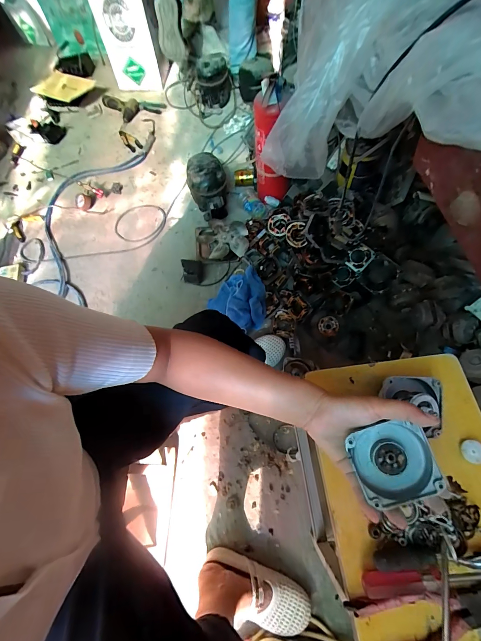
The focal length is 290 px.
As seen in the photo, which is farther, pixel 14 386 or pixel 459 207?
pixel 459 207

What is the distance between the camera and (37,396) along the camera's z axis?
22.5 centimetres

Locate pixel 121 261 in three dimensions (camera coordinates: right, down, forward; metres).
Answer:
(-0.457, -0.226, 1.119)

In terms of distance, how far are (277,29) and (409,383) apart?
2.095 m

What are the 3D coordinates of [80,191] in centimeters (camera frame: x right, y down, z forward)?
(-67.8, -54.6, 123.8)

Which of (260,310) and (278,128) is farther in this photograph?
(260,310)

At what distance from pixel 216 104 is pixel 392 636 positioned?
1771mm

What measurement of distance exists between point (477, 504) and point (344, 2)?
2.534 feet

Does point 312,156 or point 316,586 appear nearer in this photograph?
point 312,156

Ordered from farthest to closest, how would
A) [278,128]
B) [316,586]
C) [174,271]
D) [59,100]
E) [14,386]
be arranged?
[59,100] > [174,271] > [316,586] > [278,128] > [14,386]

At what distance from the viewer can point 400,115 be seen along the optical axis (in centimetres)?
42.4

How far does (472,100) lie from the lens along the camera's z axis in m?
0.311

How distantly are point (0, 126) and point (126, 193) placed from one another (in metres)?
0.798

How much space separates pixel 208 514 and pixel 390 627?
1.697ft

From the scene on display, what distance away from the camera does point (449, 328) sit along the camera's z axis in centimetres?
84.4

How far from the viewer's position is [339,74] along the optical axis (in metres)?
0.494

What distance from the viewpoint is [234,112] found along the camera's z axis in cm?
147.9

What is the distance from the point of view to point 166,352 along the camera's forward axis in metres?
0.368

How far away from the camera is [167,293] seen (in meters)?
1.038

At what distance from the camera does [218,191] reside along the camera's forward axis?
1.064 m

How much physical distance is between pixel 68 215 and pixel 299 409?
130.4cm

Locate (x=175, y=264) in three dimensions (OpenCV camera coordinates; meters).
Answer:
(-0.239, -0.205, 1.070)

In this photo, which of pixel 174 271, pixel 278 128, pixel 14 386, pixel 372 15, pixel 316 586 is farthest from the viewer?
pixel 174 271
